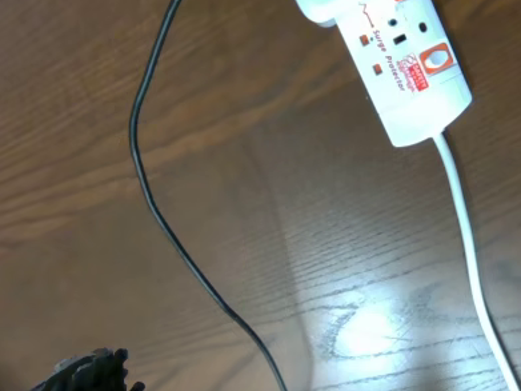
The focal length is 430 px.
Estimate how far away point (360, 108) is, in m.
0.345
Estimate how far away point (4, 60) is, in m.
0.393
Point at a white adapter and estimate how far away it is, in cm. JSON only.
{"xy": [379, 7], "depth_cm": 30.1}
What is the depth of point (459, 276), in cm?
36.3
